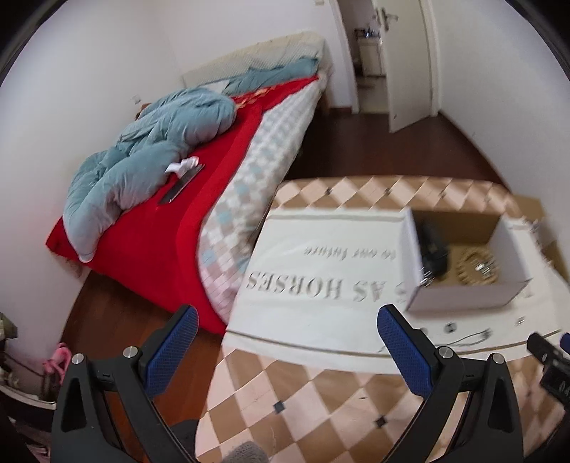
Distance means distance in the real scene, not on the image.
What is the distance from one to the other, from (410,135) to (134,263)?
1910 mm

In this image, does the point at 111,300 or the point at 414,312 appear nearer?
the point at 414,312

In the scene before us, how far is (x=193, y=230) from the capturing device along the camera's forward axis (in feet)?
1.283

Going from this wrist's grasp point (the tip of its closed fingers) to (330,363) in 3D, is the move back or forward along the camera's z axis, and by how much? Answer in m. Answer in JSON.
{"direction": "forward", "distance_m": 0.099}

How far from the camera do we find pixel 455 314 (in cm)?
21.6

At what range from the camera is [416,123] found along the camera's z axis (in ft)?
5.105

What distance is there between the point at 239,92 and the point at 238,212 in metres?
1.711

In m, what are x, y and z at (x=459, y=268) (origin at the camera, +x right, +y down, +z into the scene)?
(0.259, 0.040, 0.252)

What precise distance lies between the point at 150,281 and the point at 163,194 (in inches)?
9.46

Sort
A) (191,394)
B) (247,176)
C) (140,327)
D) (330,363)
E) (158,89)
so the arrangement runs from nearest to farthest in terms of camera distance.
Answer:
(330,363), (247,176), (191,394), (140,327), (158,89)

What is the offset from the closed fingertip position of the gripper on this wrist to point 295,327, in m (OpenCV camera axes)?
(0.011, 0.078, 0.142)

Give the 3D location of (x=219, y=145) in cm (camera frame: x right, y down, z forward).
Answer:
(-21.7, -31.2, 63.9)

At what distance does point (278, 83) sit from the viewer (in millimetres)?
1422

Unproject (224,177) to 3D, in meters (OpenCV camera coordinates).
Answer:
(-0.148, -0.155, 0.495)

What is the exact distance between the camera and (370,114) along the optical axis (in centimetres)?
181.0

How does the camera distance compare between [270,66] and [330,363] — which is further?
[270,66]

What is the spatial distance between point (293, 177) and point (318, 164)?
0.674 feet

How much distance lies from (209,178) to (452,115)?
2131 mm

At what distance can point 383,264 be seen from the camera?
0.299m

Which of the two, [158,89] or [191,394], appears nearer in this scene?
[191,394]

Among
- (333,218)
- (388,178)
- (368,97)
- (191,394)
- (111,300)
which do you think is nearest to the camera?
(333,218)

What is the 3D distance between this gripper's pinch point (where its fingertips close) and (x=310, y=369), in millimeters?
158

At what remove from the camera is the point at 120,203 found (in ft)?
1.649

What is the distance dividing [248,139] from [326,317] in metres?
0.585

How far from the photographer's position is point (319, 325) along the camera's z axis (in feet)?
0.875

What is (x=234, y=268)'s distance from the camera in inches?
15.81

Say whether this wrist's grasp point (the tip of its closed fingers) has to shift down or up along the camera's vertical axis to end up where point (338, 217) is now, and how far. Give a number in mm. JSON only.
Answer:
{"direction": "up", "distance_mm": 78}
